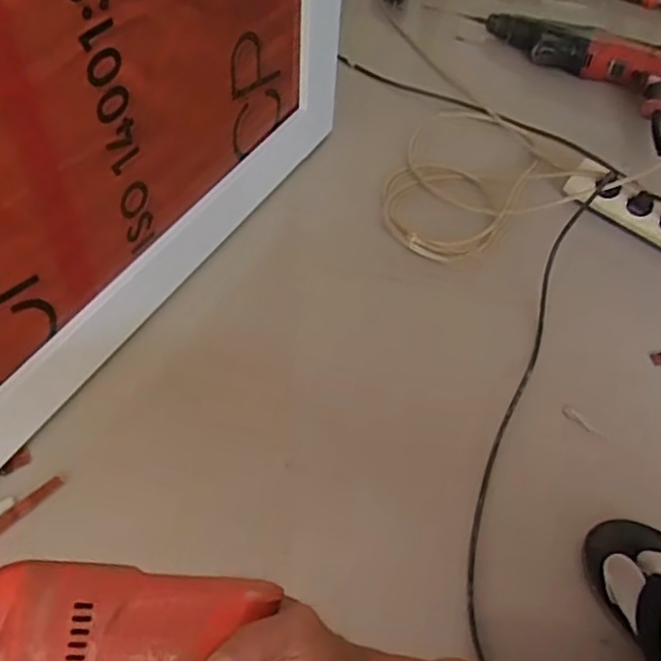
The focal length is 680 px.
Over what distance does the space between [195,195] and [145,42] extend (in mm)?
220

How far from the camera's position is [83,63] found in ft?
1.886

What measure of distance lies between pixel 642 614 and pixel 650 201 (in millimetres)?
571

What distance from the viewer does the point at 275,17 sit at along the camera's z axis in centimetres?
82.1

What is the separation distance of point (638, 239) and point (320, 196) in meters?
0.460

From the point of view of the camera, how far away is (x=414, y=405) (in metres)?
0.855

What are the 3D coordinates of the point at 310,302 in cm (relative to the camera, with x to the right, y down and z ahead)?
(-2.6, -3.7, 88.8)

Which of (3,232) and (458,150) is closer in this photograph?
(3,232)

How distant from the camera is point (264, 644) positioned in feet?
1.264

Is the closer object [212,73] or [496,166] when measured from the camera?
[212,73]

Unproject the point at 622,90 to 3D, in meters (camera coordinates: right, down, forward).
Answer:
(0.534, -0.440, 1.213)

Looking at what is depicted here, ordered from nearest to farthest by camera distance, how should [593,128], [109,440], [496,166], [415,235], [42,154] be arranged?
1. [42,154]
2. [109,440]
3. [415,235]
4. [496,166]
5. [593,128]

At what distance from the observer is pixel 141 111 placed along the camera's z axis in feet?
2.181

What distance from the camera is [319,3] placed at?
92.3 centimetres

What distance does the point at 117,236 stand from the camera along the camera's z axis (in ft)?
2.365

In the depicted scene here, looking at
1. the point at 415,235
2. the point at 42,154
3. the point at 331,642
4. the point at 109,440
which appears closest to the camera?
the point at 331,642

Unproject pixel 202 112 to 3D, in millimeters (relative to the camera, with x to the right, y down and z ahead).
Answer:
(-141, -244, 771)

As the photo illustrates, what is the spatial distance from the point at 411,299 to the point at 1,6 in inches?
22.15

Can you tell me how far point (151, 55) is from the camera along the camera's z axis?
651 millimetres

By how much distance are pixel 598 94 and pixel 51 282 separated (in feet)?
3.361

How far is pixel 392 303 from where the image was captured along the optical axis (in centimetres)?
89.5

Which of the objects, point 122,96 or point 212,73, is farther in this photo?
point 212,73

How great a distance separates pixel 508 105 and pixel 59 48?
0.901m
